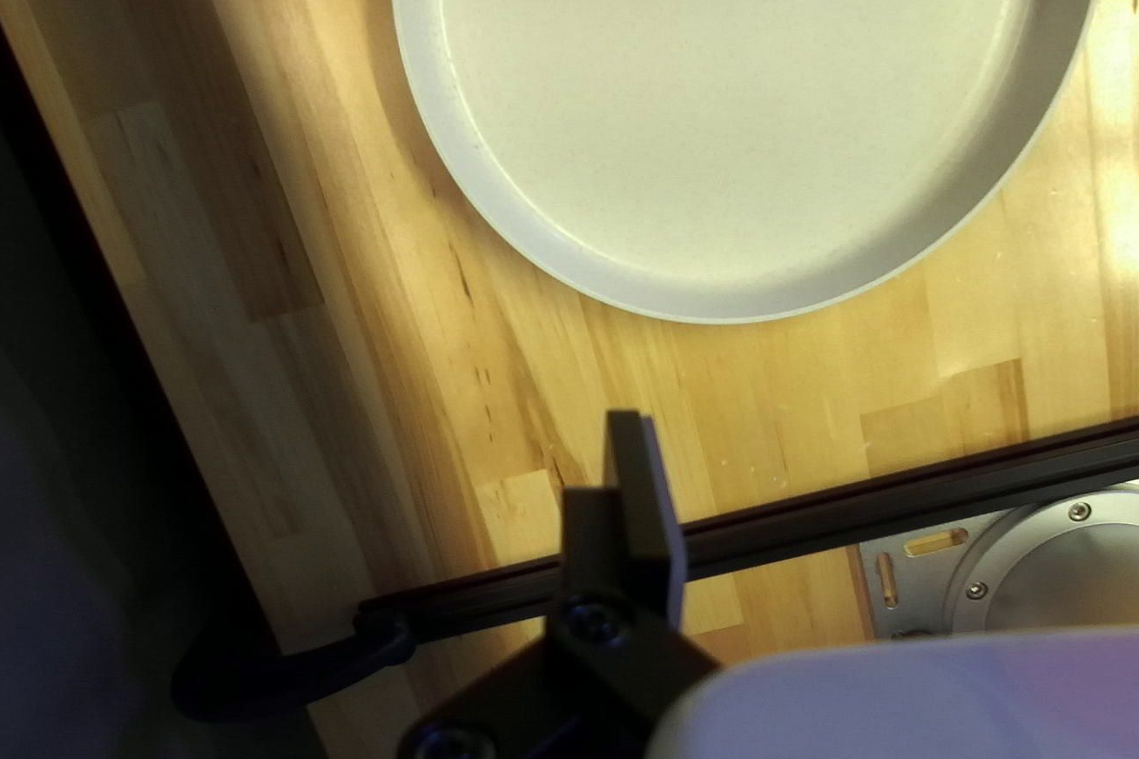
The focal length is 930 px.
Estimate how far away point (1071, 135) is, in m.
0.362
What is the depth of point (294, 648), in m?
0.456
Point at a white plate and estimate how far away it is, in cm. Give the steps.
Location: (727, 128)
Endpoints: (434, 141), (1029, 141)
Apparent size = 1029 - 434 = 595 px
Physical size ≈ 22.5 cm
Distance from the camera = focal length · physical size / apparent size = 930 · 22.5 / 595 = 35.2 cm
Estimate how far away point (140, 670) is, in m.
0.456
